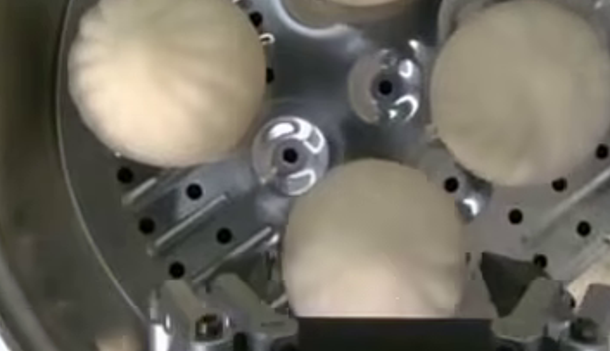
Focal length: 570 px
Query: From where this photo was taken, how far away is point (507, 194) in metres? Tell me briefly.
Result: Estimated at 0.247 meters.
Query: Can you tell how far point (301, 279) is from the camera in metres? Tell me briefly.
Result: Its depth is about 0.240 meters.
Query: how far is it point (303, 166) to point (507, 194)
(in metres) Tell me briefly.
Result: They're about 0.091 meters apart.
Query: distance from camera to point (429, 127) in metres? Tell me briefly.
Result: It's 0.247 meters away.
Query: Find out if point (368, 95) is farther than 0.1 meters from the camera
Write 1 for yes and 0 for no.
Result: 1
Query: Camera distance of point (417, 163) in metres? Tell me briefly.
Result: Looks like 0.249 meters.
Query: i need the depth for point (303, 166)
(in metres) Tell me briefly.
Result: Around 0.251 meters.
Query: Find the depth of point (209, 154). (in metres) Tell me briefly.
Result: I'd estimate 0.226 meters.
